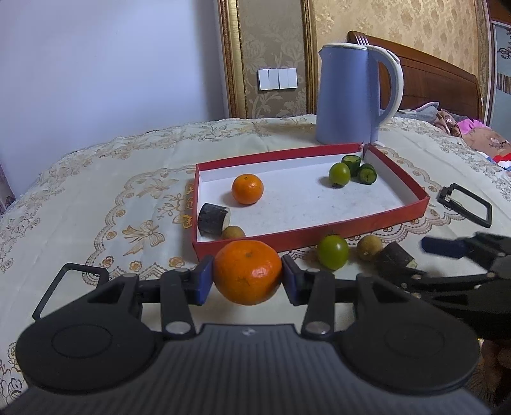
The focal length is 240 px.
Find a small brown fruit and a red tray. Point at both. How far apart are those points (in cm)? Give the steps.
Small brown fruit: at (231, 232), depth ≈ 25.5 cm
Red tray: at (299, 209), depth ≈ 31.7 cm
Offset in the image plane ≈ 8.9 cm
Depth offset = 31.7 - 25.5 = 6.2 cm
Distance = √(offset in the image plane² + depth offset²) = √(8.9² + 6.2²) = 10.8 cm
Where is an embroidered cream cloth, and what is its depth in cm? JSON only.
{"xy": [112, 206], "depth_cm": 36.0}
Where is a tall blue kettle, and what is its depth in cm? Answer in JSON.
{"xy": [348, 100], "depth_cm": 41.9}
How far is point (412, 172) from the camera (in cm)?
37.9
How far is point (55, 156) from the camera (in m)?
0.827
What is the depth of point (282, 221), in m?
0.299
